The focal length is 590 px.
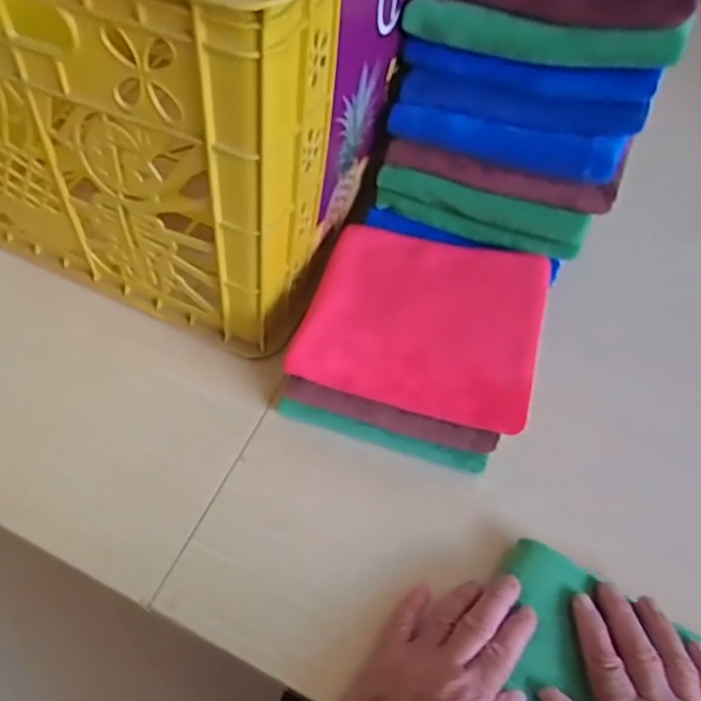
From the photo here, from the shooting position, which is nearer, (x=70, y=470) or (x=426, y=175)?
(x=70, y=470)

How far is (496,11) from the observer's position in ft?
1.53

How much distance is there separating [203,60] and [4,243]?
14.78 inches

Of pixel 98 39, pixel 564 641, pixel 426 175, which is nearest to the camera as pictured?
pixel 98 39

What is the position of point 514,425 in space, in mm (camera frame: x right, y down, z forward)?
(109, 56, 444)

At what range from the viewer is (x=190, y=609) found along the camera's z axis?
0.39 m

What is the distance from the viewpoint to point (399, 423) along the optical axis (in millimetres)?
464

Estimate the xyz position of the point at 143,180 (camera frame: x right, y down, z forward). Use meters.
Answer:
(-0.151, -0.120, 0.426)

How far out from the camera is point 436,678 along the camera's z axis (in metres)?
0.35

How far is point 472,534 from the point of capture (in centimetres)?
45.7

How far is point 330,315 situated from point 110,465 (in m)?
0.21

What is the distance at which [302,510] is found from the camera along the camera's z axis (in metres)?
0.45

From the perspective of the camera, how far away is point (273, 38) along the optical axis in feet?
1.10

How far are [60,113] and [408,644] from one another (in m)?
0.43

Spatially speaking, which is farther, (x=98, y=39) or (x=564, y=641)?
(x=564, y=641)

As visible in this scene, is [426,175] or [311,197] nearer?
[311,197]

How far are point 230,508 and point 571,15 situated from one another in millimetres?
394

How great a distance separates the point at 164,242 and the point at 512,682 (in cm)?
39.4

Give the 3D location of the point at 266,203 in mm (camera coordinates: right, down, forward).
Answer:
(-62, -98, 425)

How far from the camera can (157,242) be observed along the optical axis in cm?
47.0

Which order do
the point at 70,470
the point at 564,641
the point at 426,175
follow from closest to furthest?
1. the point at 564,641
2. the point at 70,470
3. the point at 426,175

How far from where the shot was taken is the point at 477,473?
1.561 feet

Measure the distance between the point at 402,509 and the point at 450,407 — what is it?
0.09m
